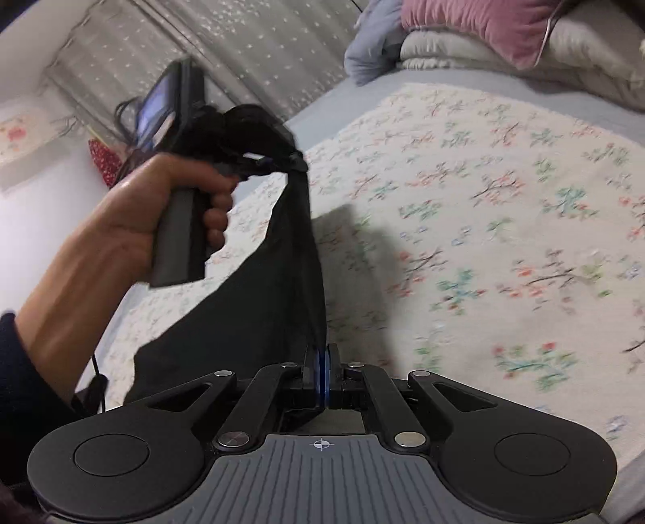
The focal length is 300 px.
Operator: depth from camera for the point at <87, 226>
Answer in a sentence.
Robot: The range from the camera to the point at <87, 226> is 149 mm.
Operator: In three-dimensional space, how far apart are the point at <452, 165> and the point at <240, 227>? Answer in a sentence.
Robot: The segment joining the point at <452, 165> and the point at <240, 227> has a length of 450 mm.
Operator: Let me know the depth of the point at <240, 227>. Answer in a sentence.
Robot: The point at <240, 227> is at a depth of 612 mm.
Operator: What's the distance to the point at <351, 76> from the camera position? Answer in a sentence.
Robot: The distance from the camera to the point at <351, 76> is 896 mm.
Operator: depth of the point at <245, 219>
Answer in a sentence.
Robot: The point at <245, 219> is at a depth of 622 mm.
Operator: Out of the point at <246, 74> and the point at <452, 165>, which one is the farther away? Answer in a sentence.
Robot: From the camera's viewpoint, the farther of the point at <246, 74> and the point at <452, 165> is the point at <246, 74>.
